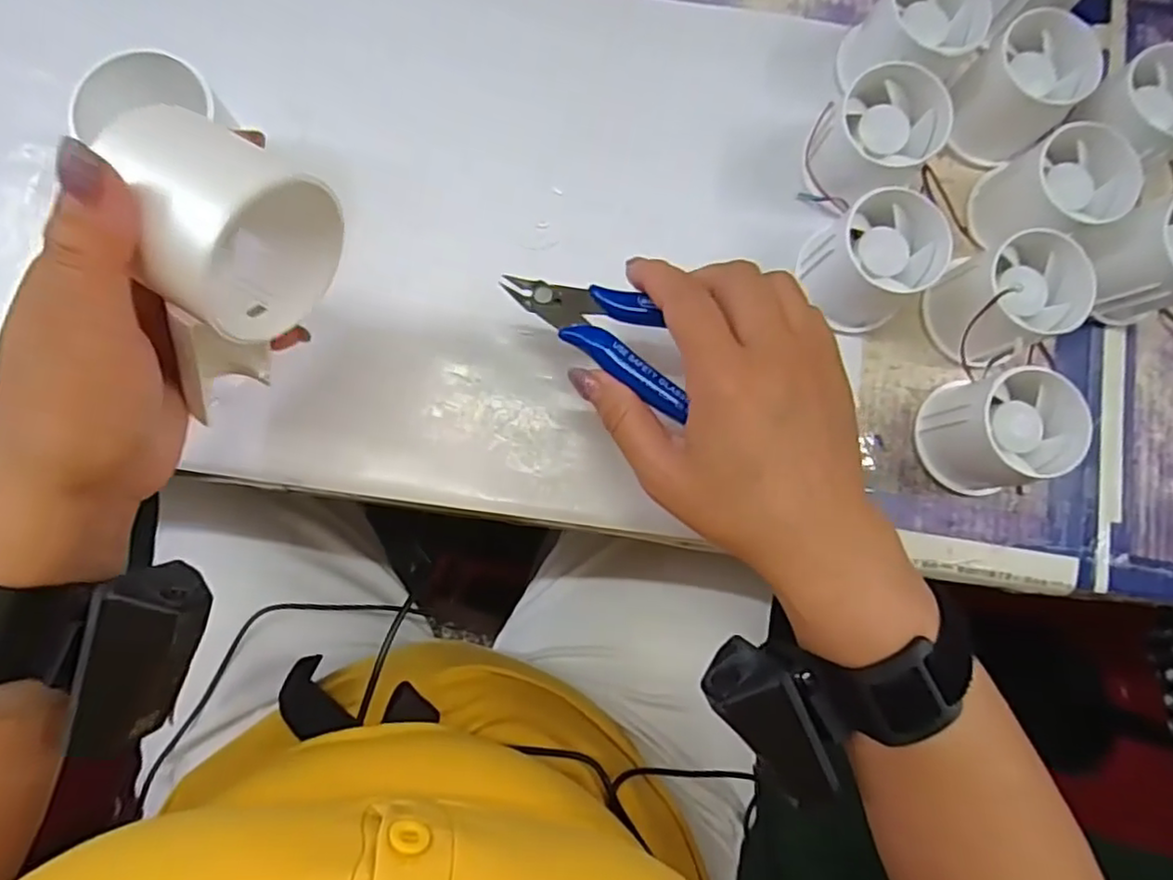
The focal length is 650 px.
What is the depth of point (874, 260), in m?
0.295
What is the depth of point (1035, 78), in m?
0.311
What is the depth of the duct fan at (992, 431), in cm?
31.2
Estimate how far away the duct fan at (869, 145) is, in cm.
32.3
